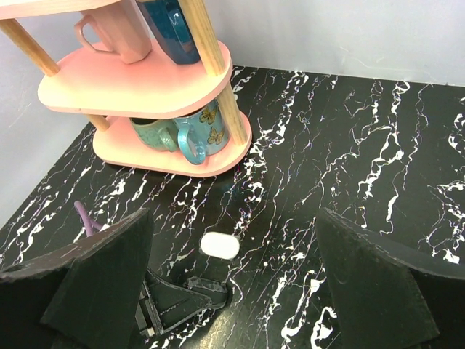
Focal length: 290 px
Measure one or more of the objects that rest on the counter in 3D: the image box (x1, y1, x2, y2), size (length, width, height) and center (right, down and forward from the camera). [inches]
1. white oval object: [201, 232, 240, 260], [2.7, 1.5, 0.9], [-0.8, 4.7, 18.7] in

